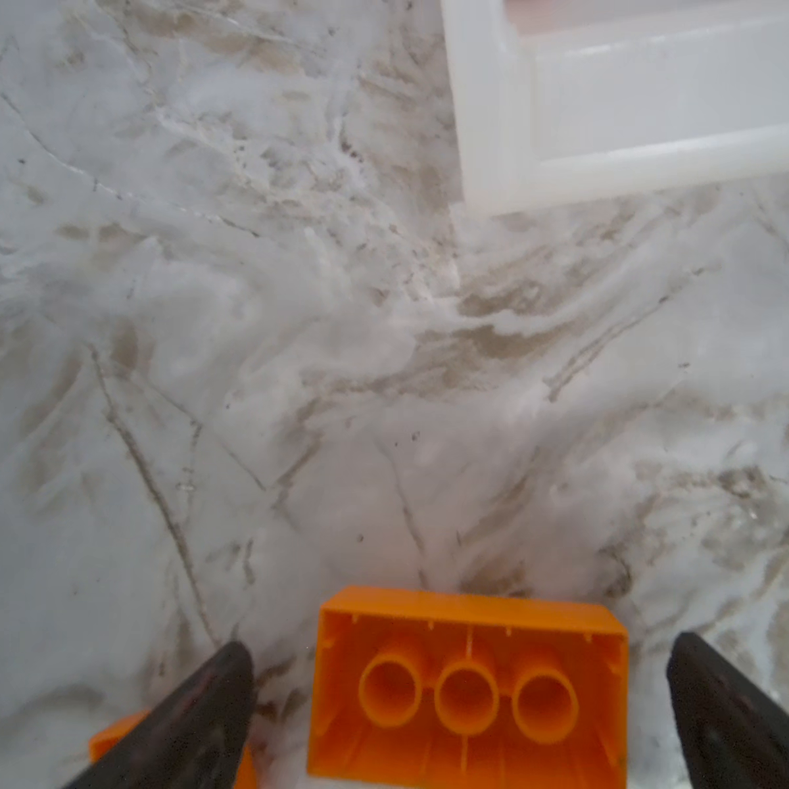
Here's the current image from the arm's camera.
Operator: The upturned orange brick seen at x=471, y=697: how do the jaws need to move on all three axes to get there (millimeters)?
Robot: Right: 3 millimeters, down: 5 millimeters and back: 2 millimeters
